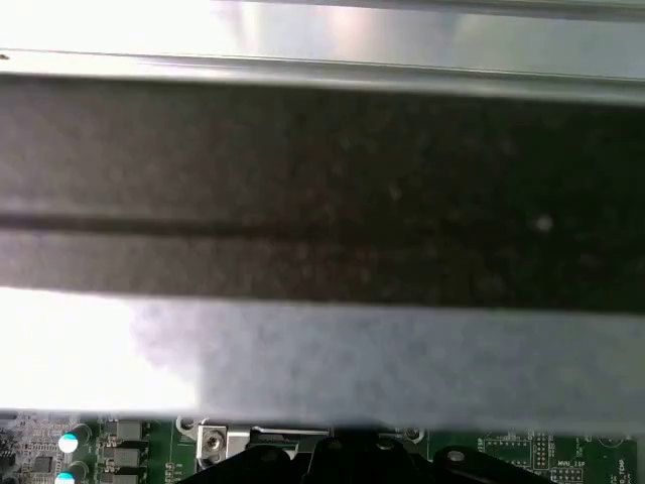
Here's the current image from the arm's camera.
How far is the spot at pixel x=538, y=38 from where the picture was taken? Roughly is fine.
Roughly 21 centimeters.
camera to the spot at pixel x=118, y=447 distance pls
Roughly is fine.
16 centimeters or so.
How far is the green circuit board at x=544, y=455 from where the picture was taken? Roughly is fine.
Approximately 17 centimeters.
Estimate the distance from the camera to the spot at pixel x=578, y=45. Roughly is fine.
About 21 centimeters from the camera.
how far apart the green circuit board at x=544, y=455 and the spot at pixel x=67, y=422
Roughly is fine.
Around 20 centimeters, point to point.
